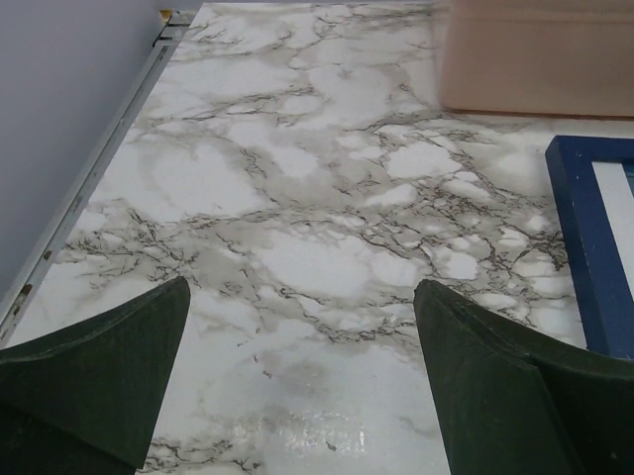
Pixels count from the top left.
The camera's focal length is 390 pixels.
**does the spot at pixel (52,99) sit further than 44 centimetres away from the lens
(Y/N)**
N

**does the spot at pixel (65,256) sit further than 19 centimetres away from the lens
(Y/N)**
Y

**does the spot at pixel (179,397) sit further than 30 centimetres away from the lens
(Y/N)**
N

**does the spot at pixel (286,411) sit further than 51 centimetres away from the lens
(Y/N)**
N

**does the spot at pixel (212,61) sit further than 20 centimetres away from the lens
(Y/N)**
Y

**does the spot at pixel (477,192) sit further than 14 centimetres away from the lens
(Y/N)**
Y

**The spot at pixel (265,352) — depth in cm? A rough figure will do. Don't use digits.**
twenty-four centimetres

